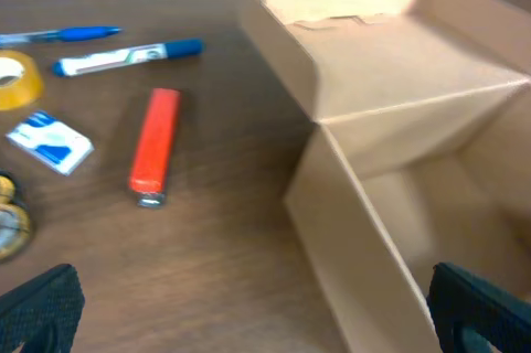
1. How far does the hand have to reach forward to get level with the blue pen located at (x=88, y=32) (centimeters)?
30.0 cm.
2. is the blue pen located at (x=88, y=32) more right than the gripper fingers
No.
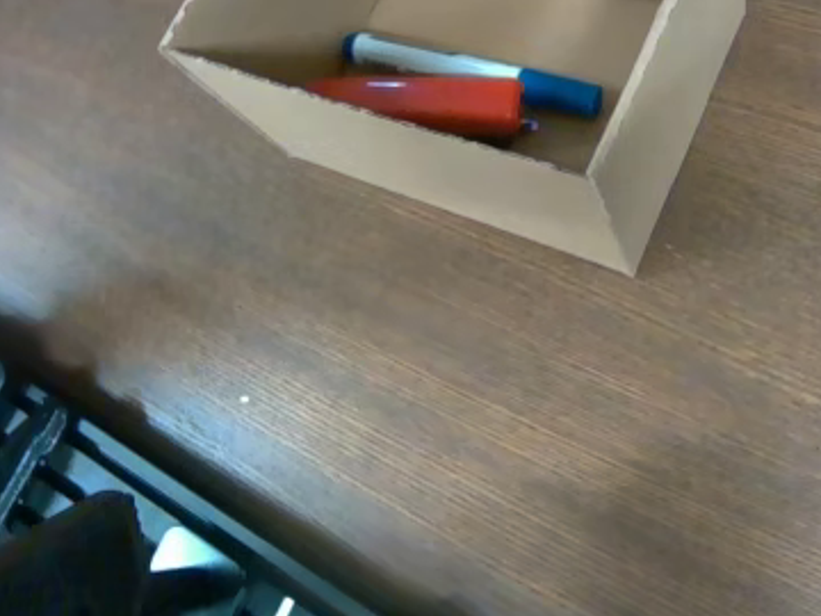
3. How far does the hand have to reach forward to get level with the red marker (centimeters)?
25.2 cm.
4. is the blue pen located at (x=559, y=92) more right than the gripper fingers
Yes.
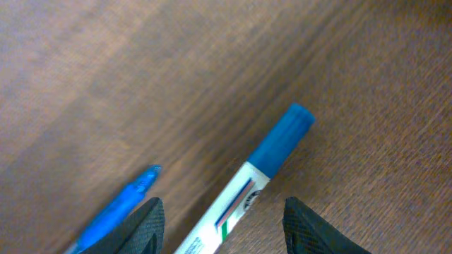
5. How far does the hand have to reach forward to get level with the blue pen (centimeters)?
1.6 cm.
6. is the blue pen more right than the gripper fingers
No.
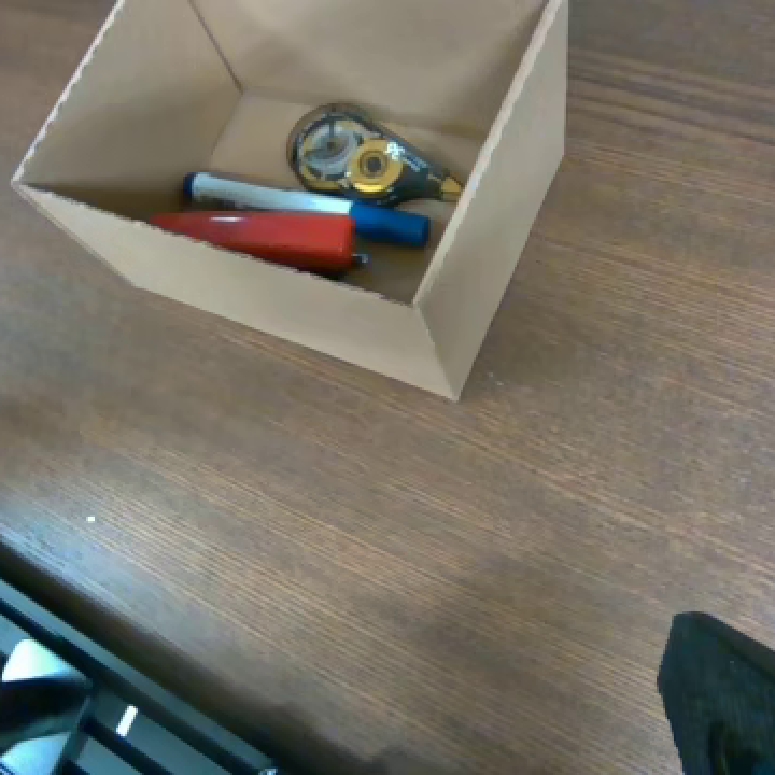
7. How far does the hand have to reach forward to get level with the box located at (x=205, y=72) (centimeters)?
33.1 cm.
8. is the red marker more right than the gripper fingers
No.
